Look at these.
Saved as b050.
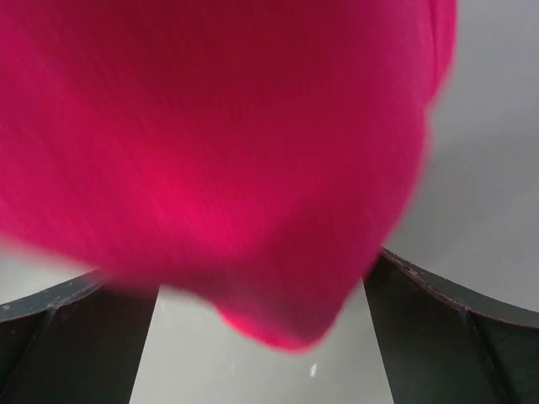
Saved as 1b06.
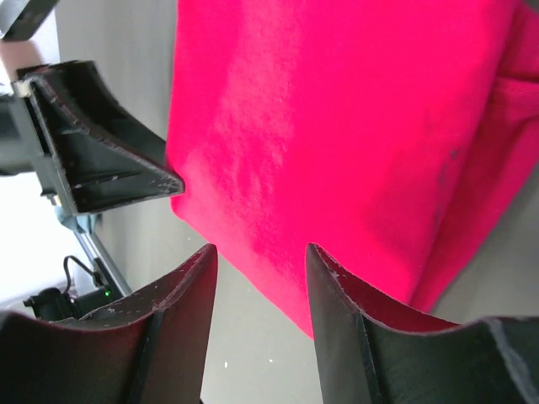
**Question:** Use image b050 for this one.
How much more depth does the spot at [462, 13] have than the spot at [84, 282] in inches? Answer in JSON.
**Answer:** {"result_in": 7.0}

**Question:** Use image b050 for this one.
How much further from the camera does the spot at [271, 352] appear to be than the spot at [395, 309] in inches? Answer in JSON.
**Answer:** {"result_in": 6.3}

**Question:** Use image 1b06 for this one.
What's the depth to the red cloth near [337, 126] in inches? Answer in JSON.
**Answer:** {"result_in": 6.7}

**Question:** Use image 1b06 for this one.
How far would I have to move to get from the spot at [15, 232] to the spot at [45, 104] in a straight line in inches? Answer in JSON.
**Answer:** {"result_in": 28.1}

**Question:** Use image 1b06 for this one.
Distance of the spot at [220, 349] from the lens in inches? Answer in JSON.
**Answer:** {"result_in": 14.2}

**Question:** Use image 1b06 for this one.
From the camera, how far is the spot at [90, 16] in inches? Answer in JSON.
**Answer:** {"result_in": 16.7}

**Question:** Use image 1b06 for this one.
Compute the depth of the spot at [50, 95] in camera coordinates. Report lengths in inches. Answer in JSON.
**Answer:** {"result_in": 8.1}

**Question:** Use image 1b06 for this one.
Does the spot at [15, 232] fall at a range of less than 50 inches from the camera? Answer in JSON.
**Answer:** {"result": true}

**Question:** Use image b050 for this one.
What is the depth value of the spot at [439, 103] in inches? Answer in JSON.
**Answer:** {"result_in": 10.5}

